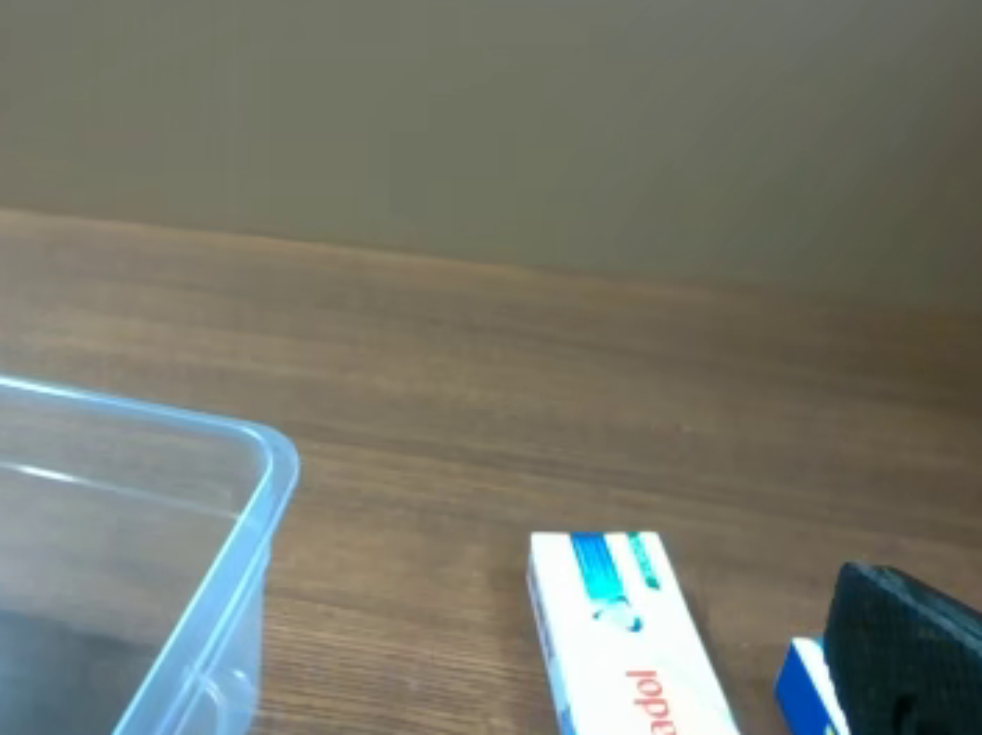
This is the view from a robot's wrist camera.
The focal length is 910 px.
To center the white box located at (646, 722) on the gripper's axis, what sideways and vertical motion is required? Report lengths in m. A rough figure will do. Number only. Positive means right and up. (0.07, -0.17)
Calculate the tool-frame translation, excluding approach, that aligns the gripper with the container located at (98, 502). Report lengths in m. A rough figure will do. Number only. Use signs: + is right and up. (-0.12, -0.14)
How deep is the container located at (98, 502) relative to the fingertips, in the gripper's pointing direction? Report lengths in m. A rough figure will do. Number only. 0.18
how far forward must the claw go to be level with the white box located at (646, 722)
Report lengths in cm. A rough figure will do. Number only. 12
